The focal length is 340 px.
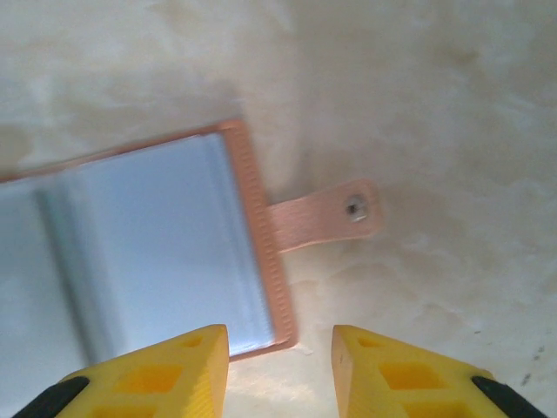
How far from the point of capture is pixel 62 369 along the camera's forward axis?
147 millimetres

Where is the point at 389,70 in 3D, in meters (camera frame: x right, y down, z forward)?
(0.050, -0.064, 0.155)

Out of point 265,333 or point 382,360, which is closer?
point 382,360

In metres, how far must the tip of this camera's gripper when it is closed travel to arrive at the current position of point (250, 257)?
0.063

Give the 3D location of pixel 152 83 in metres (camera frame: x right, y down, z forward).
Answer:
(-0.056, -0.058, 0.152)

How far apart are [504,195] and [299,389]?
0.131m

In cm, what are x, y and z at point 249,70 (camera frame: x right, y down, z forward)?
(-1.3, -6.4, 15.3)

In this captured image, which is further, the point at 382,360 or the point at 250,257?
the point at 250,257

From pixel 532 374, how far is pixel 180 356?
0.570 ft

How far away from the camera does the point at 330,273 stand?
0.157 meters

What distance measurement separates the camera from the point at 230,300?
14.8 centimetres

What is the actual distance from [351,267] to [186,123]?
0.325 ft

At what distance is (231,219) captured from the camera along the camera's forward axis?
0.499ft

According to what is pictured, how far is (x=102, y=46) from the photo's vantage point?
151mm

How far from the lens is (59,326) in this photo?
146 mm

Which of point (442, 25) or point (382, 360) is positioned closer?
point (382, 360)

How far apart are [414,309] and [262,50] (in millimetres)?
137

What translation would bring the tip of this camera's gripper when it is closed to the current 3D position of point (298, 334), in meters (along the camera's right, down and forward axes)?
(0.009, 0.021, 0.064)

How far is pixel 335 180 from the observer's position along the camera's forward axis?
156 millimetres

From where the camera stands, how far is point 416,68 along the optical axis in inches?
6.10

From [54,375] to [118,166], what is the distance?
0.095 m

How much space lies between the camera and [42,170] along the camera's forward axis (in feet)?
0.497

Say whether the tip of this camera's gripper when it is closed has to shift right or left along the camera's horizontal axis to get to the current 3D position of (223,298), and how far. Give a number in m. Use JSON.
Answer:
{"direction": "left", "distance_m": 0.025}

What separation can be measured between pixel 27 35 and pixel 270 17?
107 millimetres

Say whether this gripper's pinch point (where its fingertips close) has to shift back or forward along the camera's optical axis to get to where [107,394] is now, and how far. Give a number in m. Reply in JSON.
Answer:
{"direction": "back", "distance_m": 0.035}
